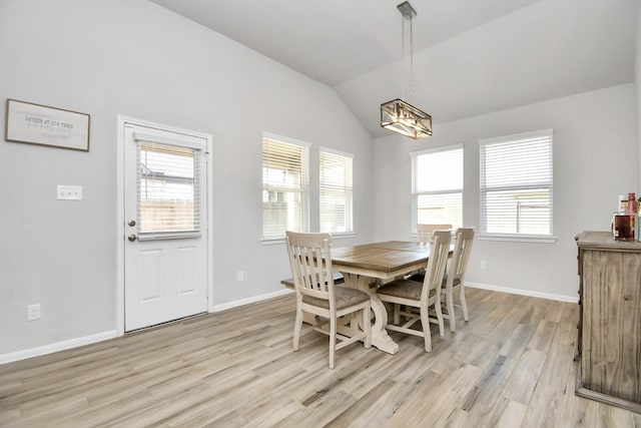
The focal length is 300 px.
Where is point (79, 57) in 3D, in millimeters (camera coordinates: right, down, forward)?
(-2113, -1371, 2629)

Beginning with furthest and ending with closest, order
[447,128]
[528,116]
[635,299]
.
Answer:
[447,128]
[528,116]
[635,299]

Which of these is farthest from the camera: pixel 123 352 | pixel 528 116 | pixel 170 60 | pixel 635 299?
pixel 528 116

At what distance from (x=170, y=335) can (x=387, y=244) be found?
8.43ft

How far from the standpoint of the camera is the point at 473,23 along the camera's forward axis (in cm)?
335

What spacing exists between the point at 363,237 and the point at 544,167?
294 cm

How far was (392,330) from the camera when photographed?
2760 mm

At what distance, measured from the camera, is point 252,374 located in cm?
212

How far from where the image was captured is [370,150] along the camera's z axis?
5855 millimetres

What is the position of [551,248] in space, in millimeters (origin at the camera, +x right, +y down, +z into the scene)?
(3073, 453, 3988)

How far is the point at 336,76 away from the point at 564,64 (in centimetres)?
288

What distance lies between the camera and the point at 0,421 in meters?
1.65

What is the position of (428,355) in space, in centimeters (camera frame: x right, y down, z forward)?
(86, 112, 238)

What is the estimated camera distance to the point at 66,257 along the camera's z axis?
257 cm

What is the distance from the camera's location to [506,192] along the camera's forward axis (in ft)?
14.3

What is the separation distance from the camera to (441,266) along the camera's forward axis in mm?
2582

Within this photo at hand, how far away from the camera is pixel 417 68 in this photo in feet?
13.6

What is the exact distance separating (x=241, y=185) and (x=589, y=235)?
3.49 meters

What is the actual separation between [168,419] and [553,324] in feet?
11.5

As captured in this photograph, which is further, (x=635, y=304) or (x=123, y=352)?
(x=123, y=352)

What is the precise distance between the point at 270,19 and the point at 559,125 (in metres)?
3.88

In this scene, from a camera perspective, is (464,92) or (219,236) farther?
(464,92)

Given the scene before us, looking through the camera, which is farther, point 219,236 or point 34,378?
point 219,236
